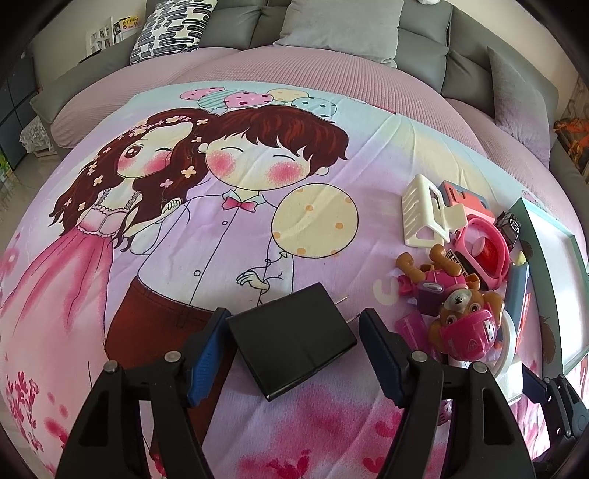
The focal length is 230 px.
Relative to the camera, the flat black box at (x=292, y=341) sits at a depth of 4 in.
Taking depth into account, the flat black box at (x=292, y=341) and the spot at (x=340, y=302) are 2 in apart.
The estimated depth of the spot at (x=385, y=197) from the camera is 7 in.
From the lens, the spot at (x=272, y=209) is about 6 in away.
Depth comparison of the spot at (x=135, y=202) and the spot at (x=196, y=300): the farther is the spot at (x=135, y=202).
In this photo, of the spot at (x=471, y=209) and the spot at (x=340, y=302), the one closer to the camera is the spot at (x=340, y=302).
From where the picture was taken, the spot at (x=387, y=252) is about 6 in away.
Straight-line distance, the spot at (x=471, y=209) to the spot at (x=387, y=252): 4 in.
